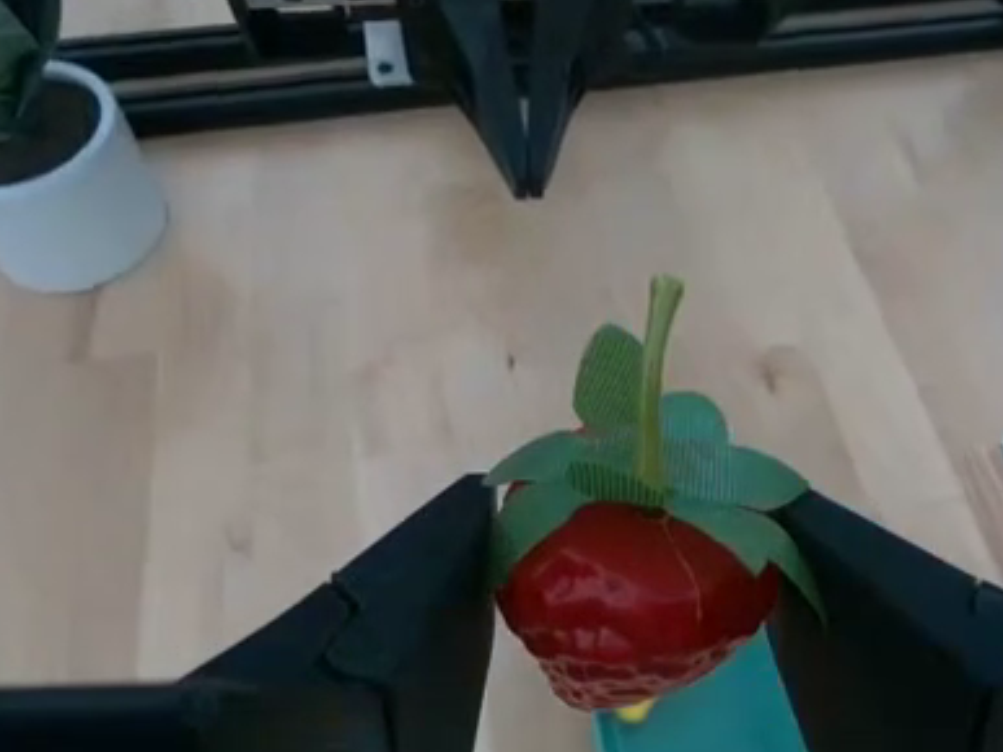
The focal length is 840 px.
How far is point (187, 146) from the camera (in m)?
0.492
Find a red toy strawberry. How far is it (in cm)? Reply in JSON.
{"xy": [644, 556], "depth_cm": 8.4}
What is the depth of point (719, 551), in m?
0.086
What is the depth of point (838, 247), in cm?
46.7
